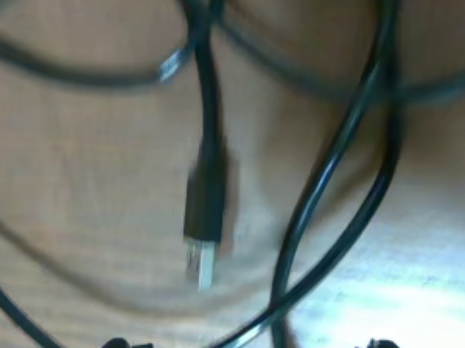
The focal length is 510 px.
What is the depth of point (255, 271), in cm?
15.9
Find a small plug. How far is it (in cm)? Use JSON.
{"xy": [207, 177], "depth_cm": 15.7}
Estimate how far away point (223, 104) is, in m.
0.153
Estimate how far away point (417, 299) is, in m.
0.149
